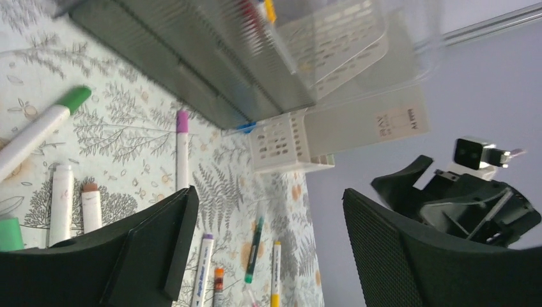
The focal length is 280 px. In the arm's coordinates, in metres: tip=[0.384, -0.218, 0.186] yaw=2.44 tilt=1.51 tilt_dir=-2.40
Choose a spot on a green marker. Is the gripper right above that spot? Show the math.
Green marker: pixel (29, 139)
Going straight down, the gripper lands at: (71, 230)
Error right in the image ≈ -0.055 m
Error up in the image ≈ 0.049 m
Image right, in the arm's axes = (cos(yaw), sin(yaw)) = (cos(2.44), sin(2.44)) = (-0.764, 0.645)
Image up, in the arm's axes = (-sin(yaw), cos(yaw)) = (-0.645, -0.764)
Move = error right · image right + error up · image up = -0.055 · (-0.764, 0.645) + 0.049 · (-0.645, -0.764) = (0.010, -0.073) m
New position = tip + move = (0.384, -0.218) + (0.010, -0.073) = (0.394, -0.291) m
Distance to move = √(0.010² + (-0.073)²) = 0.074 m
Lined up (within 0.02 m)? 0.074 ≥ 0.02, so no
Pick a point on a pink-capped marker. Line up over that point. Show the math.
Pink-capped marker: pixel (183, 171)
Going straight down, the gripper lands at: (71, 230)
Error right in the image ≈ 0.093 m
Error up in the image ≈ 0.097 m
Image right, in the arm's axes = (cos(yaw), sin(yaw)) = (cos(2.44), sin(2.44)) = (-0.764, 0.645)
Image up, in the arm's axes = (-sin(yaw), cos(yaw)) = (-0.645, -0.764)
Move = error right · image right + error up · image up = 0.093 · (-0.764, 0.645) + 0.097 · (-0.645, -0.764) = (-0.134, -0.014) m
New position = tip + move = (0.384, -0.218) + (-0.134, -0.014) = (0.250, -0.232) m
Distance to move = √((-0.134)² + (-0.014)²) = 0.135 m
Lined up before the move (within 0.02 m)? 0.135 ≥ 0.02, so no
